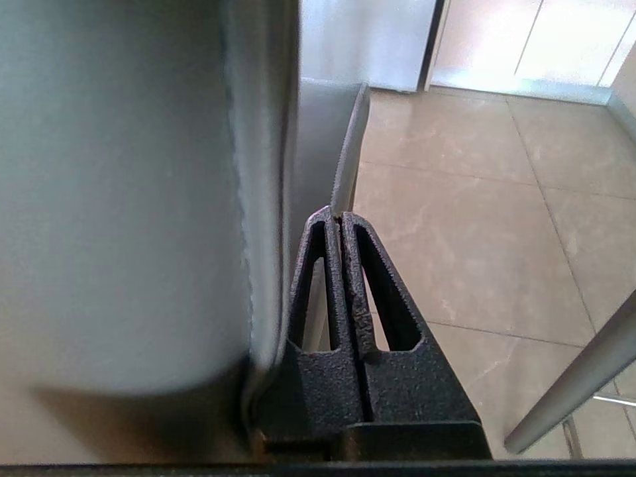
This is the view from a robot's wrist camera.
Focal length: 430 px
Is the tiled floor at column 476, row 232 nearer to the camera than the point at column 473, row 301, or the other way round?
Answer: The point at column 473, row 301
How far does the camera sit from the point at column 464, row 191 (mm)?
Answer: 1300 mm
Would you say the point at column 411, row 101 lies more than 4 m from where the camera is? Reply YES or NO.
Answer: NO
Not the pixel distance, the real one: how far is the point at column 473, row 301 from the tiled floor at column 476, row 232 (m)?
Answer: 0.247 m
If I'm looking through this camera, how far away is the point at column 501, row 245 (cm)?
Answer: 113.2 cm
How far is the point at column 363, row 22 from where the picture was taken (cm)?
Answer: 168.1 cm
